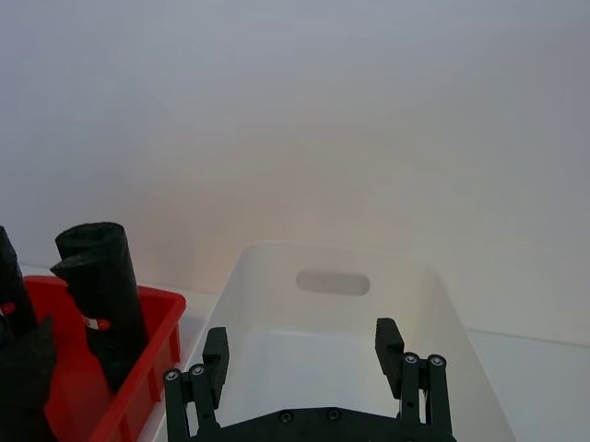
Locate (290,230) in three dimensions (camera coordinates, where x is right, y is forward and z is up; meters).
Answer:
(-0.003, 0.417, -0.011)

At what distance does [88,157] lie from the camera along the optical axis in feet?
1.34

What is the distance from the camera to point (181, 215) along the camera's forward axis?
1.402 feet

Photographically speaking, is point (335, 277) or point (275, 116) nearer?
point (275, 116)

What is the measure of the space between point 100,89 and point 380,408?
417mm

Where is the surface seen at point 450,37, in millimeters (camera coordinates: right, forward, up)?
(134, 309, 158)

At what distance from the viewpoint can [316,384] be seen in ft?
1.15

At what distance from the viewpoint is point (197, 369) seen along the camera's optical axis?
141 mm

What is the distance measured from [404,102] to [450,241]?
160 mm

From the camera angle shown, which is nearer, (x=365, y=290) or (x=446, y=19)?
(x=446, y=19)

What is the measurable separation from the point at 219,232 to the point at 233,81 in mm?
172

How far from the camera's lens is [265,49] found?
1.094 ft

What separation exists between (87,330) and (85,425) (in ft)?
0.28

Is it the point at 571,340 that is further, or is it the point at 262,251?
the point at 571,340

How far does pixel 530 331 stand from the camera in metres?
0.43

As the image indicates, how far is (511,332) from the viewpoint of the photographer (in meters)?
0.44

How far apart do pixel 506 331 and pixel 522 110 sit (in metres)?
0.27

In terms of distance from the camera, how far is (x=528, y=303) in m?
0.42

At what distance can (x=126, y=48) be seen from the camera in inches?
13.77

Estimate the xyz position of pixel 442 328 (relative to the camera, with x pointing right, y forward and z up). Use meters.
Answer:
(0.126, 0.307, -0.091)

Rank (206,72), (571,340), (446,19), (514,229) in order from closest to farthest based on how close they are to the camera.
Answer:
(446,19), (206,72), (514,229), (571,340)

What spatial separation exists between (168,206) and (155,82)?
0.14 m

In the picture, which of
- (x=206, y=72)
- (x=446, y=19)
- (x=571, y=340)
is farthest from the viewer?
(x=571, y=340)
